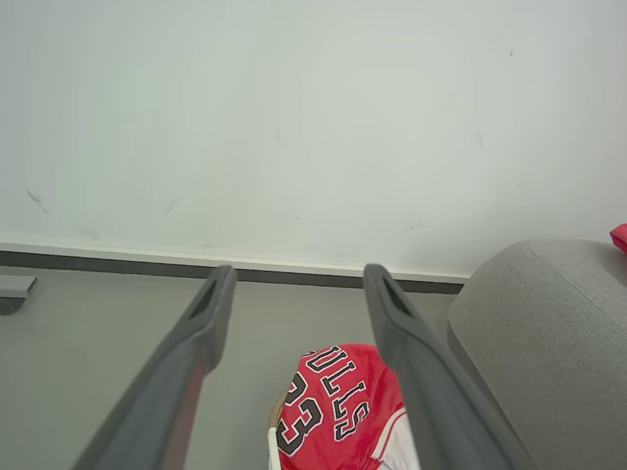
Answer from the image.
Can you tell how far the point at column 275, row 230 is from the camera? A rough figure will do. 76 cm
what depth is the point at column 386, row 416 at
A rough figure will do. 48 cm
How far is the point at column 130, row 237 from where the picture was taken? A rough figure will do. 70 cm
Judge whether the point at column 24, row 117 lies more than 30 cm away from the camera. yes
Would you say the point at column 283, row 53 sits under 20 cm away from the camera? no
